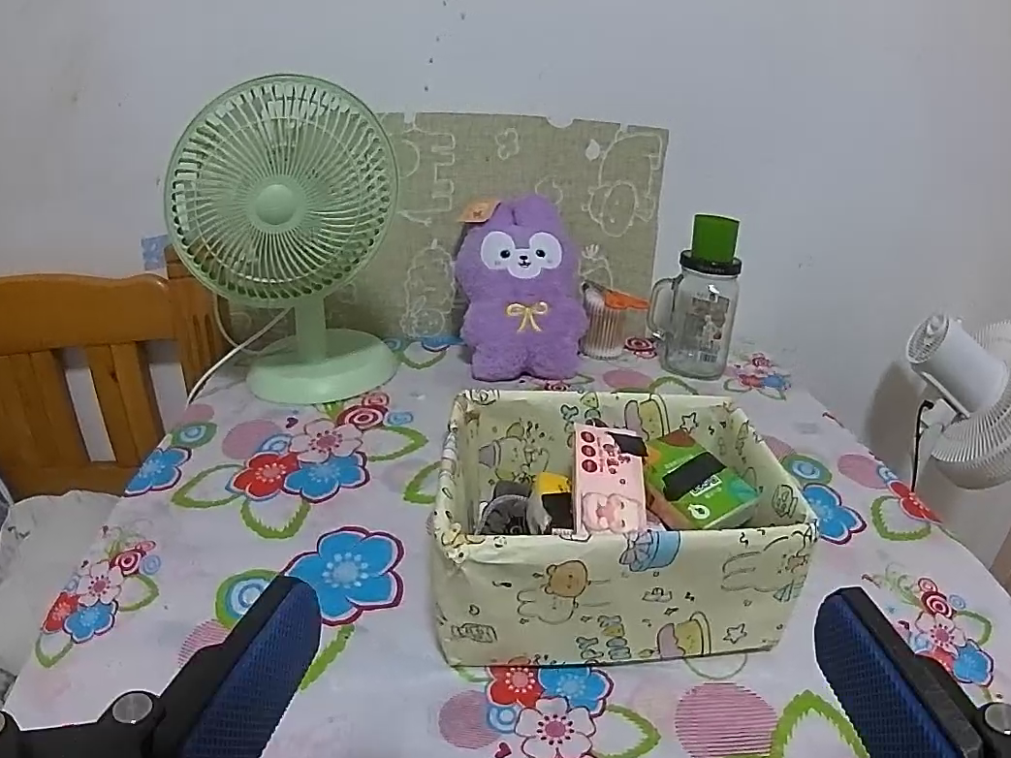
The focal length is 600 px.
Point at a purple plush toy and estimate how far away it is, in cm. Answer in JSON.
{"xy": [518, 266], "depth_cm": 63.3}
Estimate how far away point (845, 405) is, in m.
0.932
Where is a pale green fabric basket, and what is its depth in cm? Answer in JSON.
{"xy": [663, 593], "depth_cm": 28.7}
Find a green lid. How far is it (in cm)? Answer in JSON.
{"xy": [711, 231], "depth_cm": 62.2}
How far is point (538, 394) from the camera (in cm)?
39.4
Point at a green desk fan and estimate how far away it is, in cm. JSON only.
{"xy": [280, 178], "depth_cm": 42.5}
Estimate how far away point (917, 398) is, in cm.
95.5
